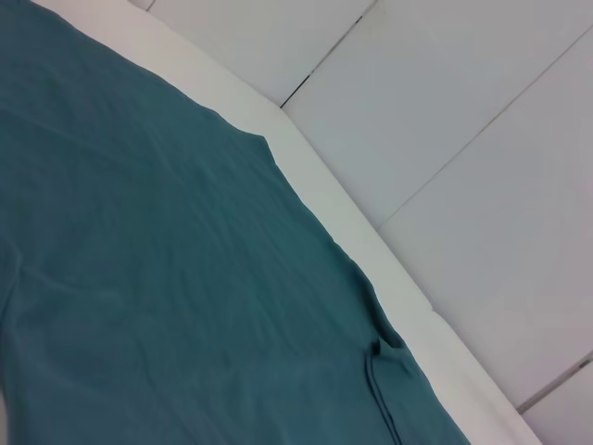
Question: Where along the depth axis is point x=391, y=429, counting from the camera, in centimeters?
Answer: 46.0 cm

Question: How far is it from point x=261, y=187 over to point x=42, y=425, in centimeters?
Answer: 48.3 cm

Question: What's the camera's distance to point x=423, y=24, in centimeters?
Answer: 104.9 cm

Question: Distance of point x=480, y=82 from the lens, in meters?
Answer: 0.967 m

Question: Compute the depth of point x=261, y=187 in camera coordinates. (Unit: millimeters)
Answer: 685 mm

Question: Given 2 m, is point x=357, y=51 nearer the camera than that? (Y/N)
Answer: Y

